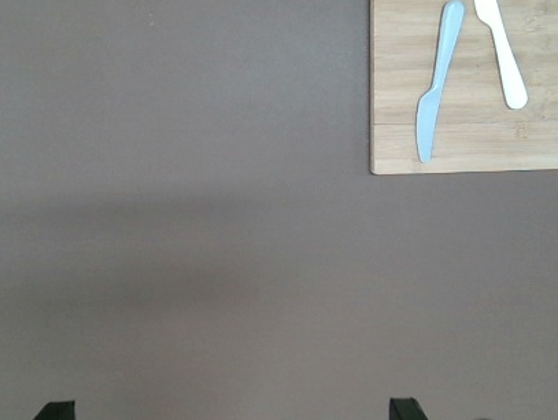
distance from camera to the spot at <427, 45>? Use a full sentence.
The camera sees the spot at <427, 45> at a depth of 58.2 cm.
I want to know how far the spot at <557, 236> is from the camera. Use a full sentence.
From the viewpoint of this photo, the spot at <557, 236> is 63.5 cm away.
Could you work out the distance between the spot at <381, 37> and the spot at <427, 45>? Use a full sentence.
The distance from the spot at <381, 37> to the spot at <427, 45> is 5.0 cm.
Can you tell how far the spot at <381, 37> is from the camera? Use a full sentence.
In this image, the depth of the spot at <381, 37> is roughly 58.0 cm.
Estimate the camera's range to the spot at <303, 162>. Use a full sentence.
The spot at <303, 162> has a depth from the camera of 60.7 cm.
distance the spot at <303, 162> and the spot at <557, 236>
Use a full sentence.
The distance from the spot at <303, 162> to the spot at <557, 236> is 31.6 cm.
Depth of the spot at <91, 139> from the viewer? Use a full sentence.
The camera sees the spot at <91, 139> at a depth of 59.2 cm.
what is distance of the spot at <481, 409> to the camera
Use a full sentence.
In camera coordinates, the spot at <481, 409> has a depth of 66.7 cm.
